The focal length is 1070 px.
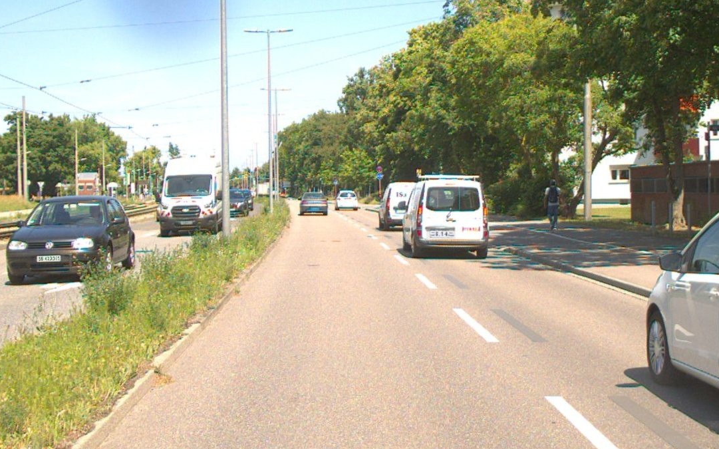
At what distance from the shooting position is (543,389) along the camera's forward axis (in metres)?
8.45

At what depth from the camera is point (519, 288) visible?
17326 mm

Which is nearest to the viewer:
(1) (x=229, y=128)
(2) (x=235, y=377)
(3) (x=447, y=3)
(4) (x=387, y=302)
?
(2) (x=235, y=377)

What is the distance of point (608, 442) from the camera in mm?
6763

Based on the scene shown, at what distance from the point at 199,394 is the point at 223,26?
15895mm

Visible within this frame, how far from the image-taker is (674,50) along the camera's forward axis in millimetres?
26666

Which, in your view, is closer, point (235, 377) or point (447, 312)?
point (235, 377)

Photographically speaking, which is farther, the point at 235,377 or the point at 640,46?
the point at 640,46

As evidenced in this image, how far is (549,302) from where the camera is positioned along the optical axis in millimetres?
14994

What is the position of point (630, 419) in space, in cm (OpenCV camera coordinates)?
(186, 128, 743)

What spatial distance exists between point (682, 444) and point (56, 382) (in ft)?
13.7

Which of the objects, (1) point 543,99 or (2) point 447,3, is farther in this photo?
(2) point 447,3

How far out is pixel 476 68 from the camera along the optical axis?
52.0 meters

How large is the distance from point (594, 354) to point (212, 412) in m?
4.12

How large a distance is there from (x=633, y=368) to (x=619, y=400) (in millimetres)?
1531

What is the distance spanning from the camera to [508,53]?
46.9m

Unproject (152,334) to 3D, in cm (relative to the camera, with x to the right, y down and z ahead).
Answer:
(-197, 100, 1024)

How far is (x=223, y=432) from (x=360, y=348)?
3644 millimetres

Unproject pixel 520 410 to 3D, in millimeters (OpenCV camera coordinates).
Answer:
(1151, 1265, 7718)

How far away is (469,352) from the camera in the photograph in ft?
34.3

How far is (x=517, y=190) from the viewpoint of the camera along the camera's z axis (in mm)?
57248

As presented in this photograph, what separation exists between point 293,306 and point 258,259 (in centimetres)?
793

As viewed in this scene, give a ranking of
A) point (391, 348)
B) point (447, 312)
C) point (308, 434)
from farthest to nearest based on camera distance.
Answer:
1. point (447, 312)
2. point (391, 348)
3. point (308, 434)
